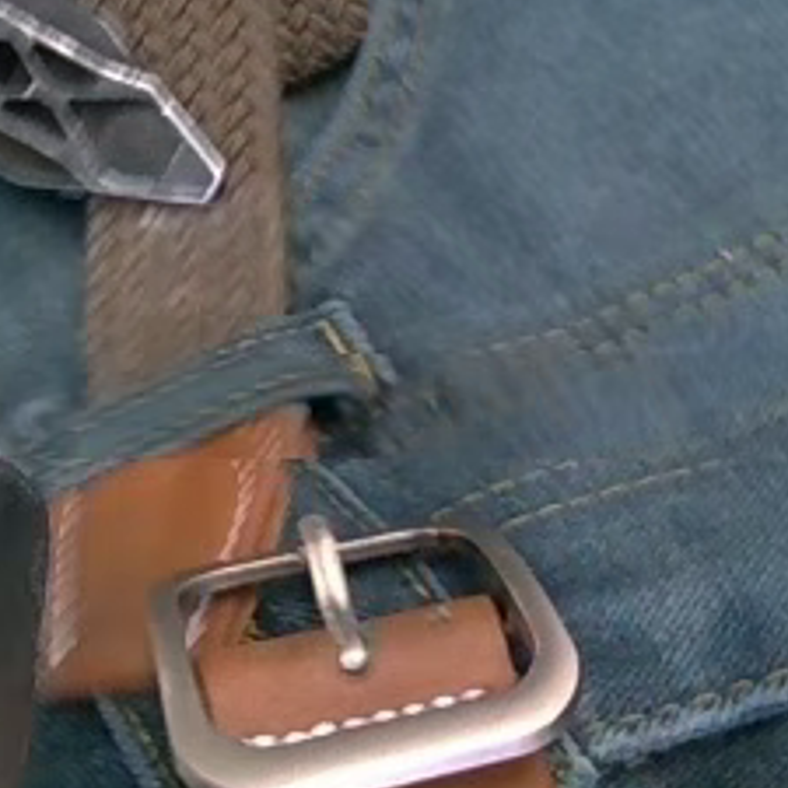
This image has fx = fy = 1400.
(1) Ignore everything else; how wide is the silver buckle near (264, 782)?
Solution: approximately 4.0 centimetres
(2) How far from the camera would you say the silver buckle near (264, 782) is?
Solution: approximately 12.7 centimetres
